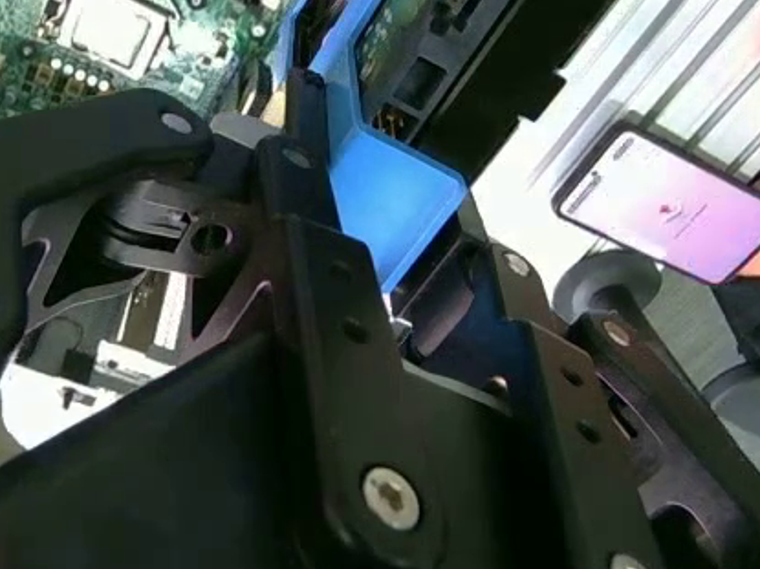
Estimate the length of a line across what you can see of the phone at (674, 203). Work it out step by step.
Actual size ≈ 7.6 cm
Edge pixels: (648, 254), (697, 162)
Size in the image = √((697 - 648)² + (254 - 162)²) = 104 px
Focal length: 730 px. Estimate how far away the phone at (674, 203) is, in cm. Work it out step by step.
Distance from the camera = focal length × actual size / size in the image = 730 × 7.6 / 104 = 53.3 cm
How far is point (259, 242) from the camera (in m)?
0.100
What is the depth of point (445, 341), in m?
0.125
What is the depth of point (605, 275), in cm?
53.6
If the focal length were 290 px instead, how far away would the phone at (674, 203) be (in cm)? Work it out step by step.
Distance from the camera = focal length × actual size / size in the image = 290 × 7.6 / 104 = 21.2 cm
